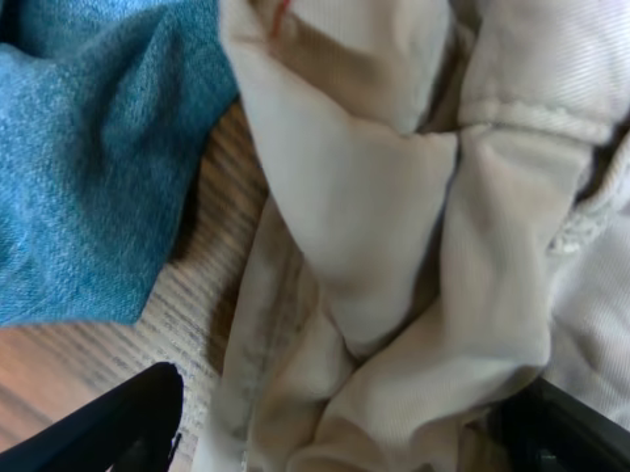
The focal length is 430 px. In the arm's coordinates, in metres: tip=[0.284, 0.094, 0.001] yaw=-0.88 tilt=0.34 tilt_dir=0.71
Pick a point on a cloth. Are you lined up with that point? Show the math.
Cloth: pixel (82, 87)
Spot straight below the gripper: (343, 387)
Offset right in the picture ≈ -0.046 m
Offset up in the picture ≈ 0.062 m
Picture right, in the arm's axes = (cos(yaw), sin(yaw)) = (cos(-0.88), sin(-0.88)) = (0.637, -0.771)
Picture up, in the arm's axes = (-sin(yaw), cos(yaw)) = (0.771, 0.637)
Move = offset right × picture right + offset up × picture up = -0.046 × (0.637, -0.771) + 0.062 × (0.771, 0.637) = (0.019, 0.075) m
New position = tip + move = (0.284, 0.094) + (0.019, 0.075) = (0.303, 0.169) m
Distance to move = √(0.019² + 0.075²) = 0.077 m
Lined up (within 0.02 m)? 0.077 ≥ 0.02, so no
